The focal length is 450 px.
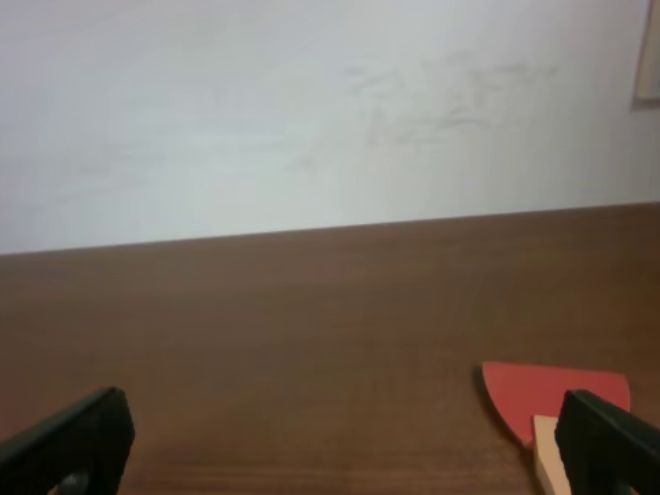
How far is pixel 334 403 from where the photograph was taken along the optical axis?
13.59 inches

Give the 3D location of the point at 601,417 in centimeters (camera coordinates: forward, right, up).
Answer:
(7.8, 4.8, -3.0)

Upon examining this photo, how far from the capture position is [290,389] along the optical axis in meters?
0.363

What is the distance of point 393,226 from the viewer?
2.061 feet

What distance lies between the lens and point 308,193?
2.058 feet

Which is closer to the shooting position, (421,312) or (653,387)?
(653,387)

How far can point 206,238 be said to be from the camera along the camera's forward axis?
66.2cm

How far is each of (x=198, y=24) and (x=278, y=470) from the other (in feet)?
1.649

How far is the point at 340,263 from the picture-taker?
548 mm

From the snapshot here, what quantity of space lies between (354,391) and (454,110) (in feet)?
1.270

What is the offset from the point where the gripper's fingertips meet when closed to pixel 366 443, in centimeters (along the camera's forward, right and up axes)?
(21.4, 2.4, -10.1)

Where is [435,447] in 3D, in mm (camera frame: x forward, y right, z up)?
(298, 71, -135)

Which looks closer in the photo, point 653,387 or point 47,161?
point 653,387

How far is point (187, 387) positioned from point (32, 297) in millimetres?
311

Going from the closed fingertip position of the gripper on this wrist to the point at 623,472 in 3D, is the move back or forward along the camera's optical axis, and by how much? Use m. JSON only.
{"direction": "back", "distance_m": 0.023}

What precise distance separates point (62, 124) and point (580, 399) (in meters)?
0.691

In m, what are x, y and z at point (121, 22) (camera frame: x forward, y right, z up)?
(0.546, -0.254, 0.275)

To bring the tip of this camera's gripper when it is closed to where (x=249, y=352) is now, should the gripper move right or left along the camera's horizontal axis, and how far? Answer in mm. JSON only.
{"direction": "left", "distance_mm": 76}

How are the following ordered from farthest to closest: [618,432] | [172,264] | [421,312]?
[172,264], [421,312], [618,432]

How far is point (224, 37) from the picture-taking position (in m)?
0.547

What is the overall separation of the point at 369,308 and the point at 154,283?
0.907ft

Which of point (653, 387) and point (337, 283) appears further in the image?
point (337, 283)

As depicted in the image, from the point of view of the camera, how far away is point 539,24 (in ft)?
1.707

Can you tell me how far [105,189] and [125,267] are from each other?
4.95 inches

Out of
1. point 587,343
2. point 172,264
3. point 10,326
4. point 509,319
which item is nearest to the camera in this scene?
point 587,343

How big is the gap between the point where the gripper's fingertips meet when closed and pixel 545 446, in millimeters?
236

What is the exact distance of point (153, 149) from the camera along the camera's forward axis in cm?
61.3
